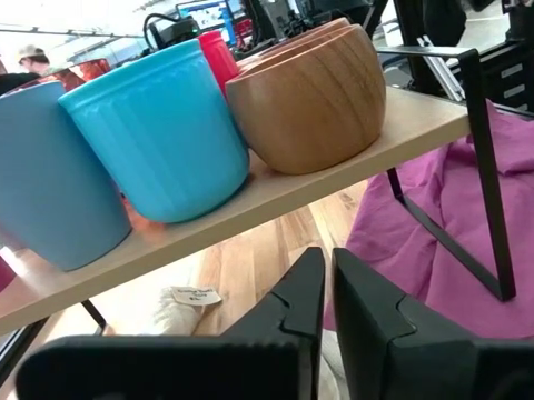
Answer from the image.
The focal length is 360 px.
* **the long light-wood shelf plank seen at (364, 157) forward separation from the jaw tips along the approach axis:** 0.10 meters
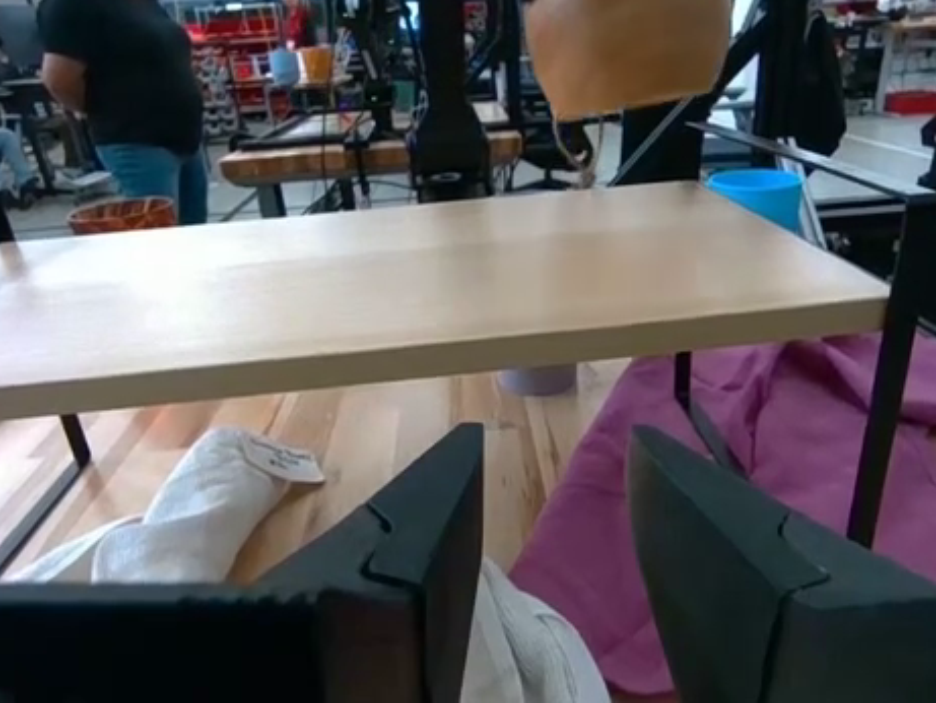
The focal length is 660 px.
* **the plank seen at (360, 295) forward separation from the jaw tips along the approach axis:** 0.15 meters
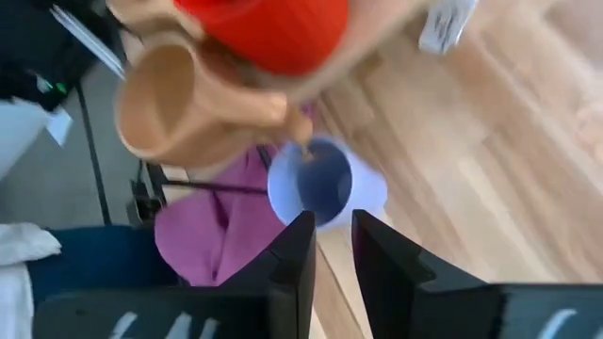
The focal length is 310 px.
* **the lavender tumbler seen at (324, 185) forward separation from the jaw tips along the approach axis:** 0.17 meters
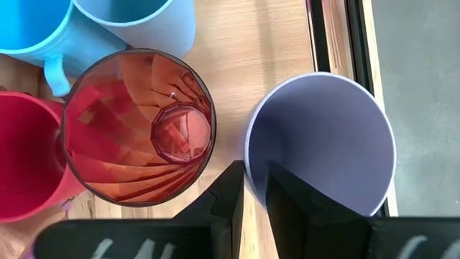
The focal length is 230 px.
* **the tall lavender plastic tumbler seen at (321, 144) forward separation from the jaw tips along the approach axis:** 0.04 meters
